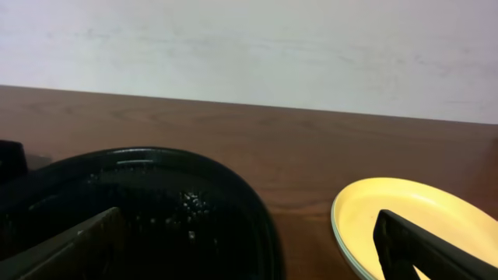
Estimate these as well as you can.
If we only count the gripper's forward direction, how far is the yellow plate at 447,216 from the fingertips? Measure in cm. Tell me briefly.
Estimated 17.7 cm.

How big is the sideways gap from the hand to the yellow plate at 447,216, and which way? Measure in cm. Tell me briefly.
25.2 cm right, more or less.

